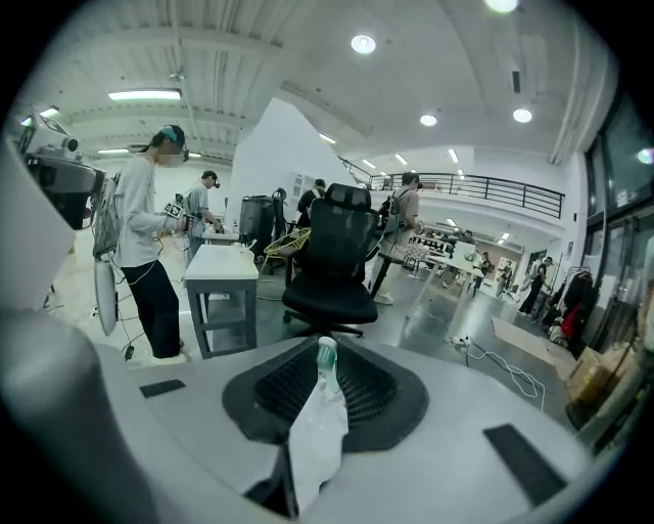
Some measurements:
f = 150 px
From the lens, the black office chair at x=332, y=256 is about 1.11 metres away.
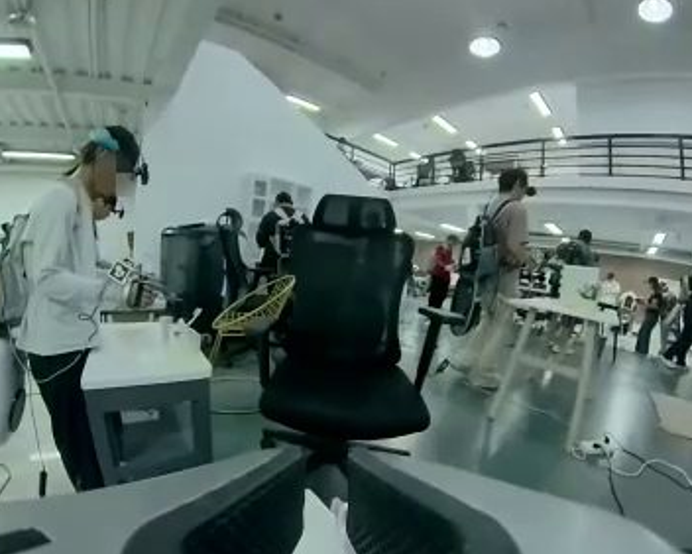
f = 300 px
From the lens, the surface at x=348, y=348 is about 1.17 metres away.
